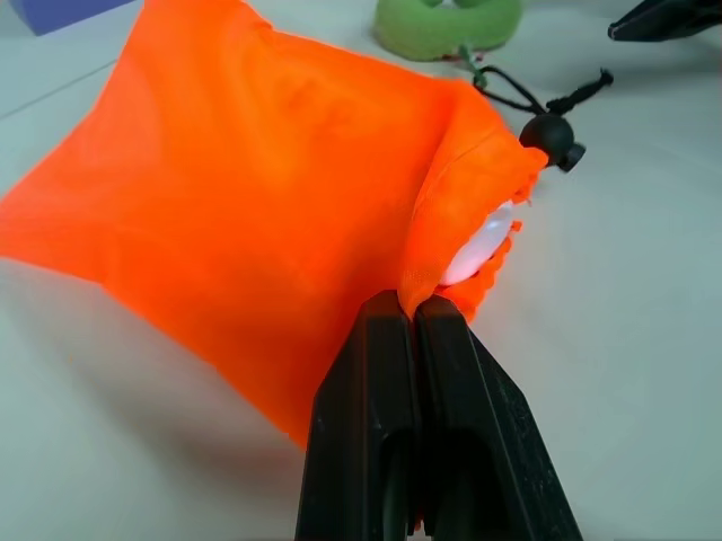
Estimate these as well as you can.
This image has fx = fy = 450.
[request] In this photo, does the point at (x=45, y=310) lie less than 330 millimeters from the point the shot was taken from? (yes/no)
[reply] Yes
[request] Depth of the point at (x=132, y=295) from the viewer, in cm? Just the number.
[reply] 15.2
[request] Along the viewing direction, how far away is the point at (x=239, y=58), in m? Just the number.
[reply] 0.167
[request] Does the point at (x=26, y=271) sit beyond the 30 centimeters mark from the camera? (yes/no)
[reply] No
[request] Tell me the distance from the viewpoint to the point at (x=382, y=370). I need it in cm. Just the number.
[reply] 6.7
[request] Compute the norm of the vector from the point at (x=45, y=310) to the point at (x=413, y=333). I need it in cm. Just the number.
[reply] 14.6
